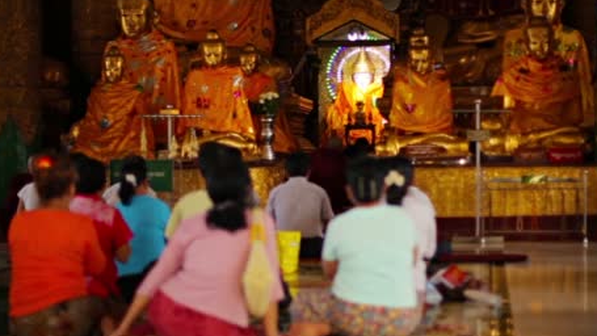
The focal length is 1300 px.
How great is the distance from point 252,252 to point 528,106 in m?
8.18

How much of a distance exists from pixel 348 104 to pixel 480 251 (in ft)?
19.5

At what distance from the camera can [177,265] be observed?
17.9ft

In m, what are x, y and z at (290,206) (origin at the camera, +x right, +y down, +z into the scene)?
(-0.05, 0.26, 8.70)

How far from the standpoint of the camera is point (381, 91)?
50.8 feet

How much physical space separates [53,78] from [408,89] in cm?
397

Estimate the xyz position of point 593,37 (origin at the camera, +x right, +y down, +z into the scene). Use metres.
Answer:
(3.24, -1.43, 14.17)

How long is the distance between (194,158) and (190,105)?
4.78ft

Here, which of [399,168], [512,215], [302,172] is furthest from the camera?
[512,215]

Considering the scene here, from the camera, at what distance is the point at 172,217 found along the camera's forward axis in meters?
6.08

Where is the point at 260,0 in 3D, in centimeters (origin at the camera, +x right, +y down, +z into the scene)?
(-46, -202, 1567)

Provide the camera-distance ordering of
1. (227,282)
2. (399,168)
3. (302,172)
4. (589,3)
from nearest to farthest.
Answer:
(227,282) → (399,168) → (302,172) → (589,3)

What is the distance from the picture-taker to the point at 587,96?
1305 cm

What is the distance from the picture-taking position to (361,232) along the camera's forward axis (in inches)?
221

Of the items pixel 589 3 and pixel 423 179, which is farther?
pixel 589 3

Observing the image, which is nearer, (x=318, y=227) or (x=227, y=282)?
(x=227, y=282)

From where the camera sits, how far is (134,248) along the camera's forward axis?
6820mm

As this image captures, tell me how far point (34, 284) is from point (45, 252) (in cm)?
17

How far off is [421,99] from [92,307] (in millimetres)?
8189

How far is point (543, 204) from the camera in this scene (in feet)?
39.5

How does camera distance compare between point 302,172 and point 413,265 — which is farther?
point 302,172

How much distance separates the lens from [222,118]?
44.8 ft

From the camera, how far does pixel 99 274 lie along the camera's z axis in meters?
5.95
